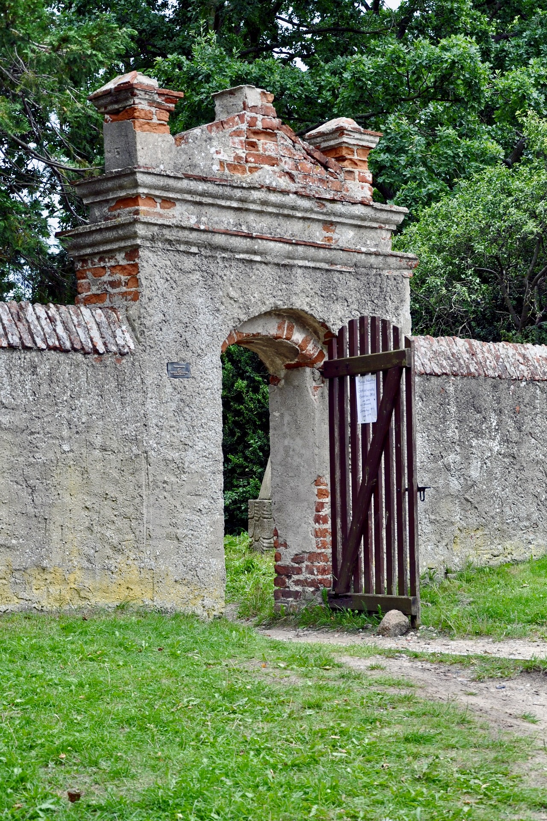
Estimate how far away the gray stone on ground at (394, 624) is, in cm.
734.0
